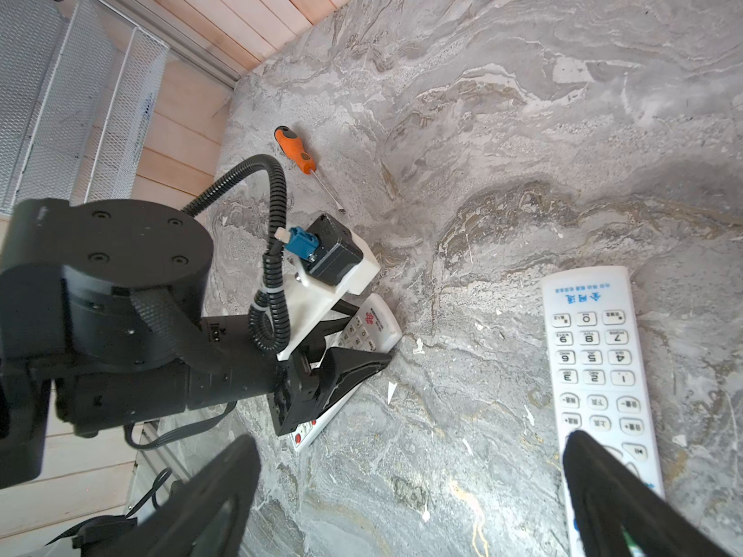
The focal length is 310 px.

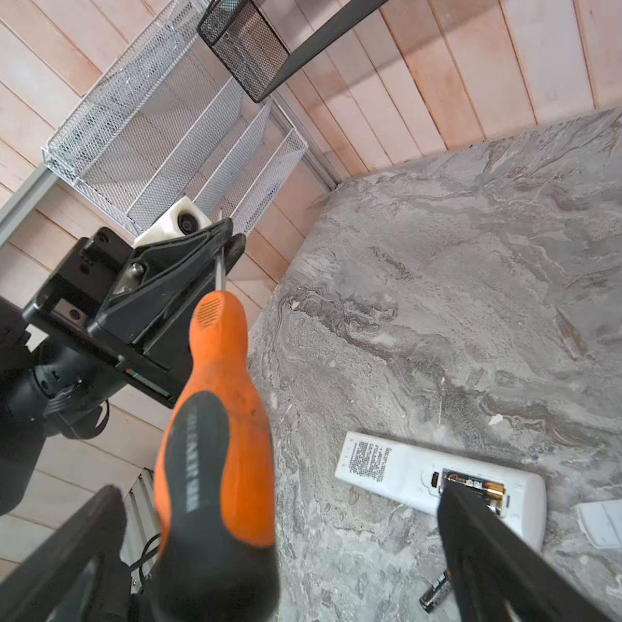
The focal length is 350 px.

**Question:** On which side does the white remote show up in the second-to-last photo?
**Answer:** right

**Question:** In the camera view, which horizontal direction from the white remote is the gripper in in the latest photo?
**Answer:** left

